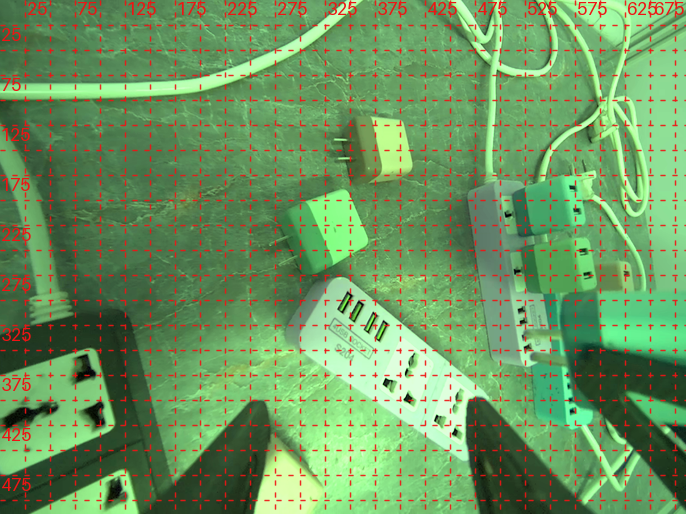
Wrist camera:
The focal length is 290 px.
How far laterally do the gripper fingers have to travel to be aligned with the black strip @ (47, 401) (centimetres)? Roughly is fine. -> Left by 12 cm.
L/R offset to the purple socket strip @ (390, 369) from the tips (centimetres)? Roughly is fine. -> Right by 2 cm.
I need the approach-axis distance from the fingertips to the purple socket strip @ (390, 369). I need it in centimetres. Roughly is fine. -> About 8 cm.
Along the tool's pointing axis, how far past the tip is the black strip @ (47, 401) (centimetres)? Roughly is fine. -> About 2 cm.
